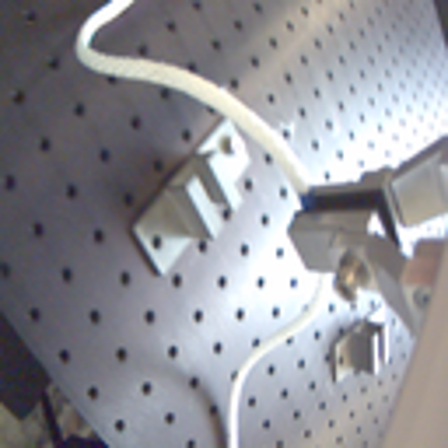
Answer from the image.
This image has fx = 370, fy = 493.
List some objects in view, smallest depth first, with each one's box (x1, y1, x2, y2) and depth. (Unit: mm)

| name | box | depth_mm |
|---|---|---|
| white plastic bracket | [133, 122, 248, 276] | 209 |
| white plastic bracket | [332, 308, 388, 382] | 324 |

